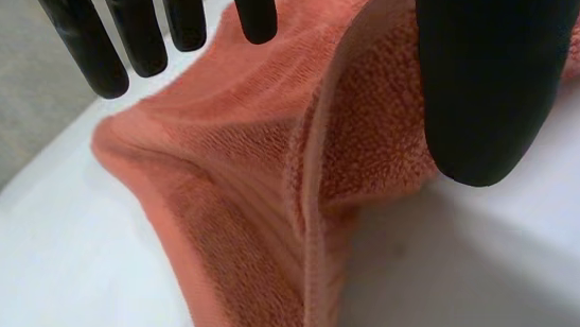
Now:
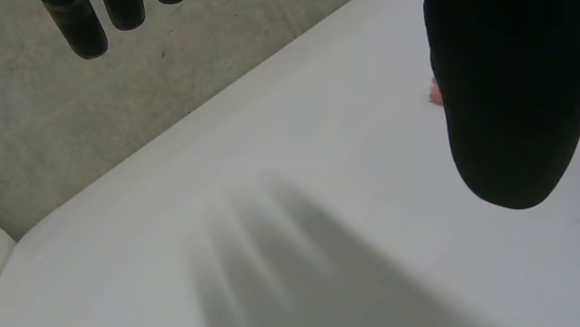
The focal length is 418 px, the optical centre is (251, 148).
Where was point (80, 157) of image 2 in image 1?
[41, 110]
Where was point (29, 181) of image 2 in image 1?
out of view
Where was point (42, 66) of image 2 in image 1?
out of view
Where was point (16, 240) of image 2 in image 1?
out of view
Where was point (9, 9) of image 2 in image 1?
out of view
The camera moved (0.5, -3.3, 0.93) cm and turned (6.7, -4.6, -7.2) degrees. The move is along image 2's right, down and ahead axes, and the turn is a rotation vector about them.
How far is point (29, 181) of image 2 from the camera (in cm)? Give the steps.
Match in image 1: out of view, so can't triangulate
Estimated depth ≈ 63.9 cm
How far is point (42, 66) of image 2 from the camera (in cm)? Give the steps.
Match in image 1: out of view, so can't triangulate
Estimated depth ≈ 60.7 cm
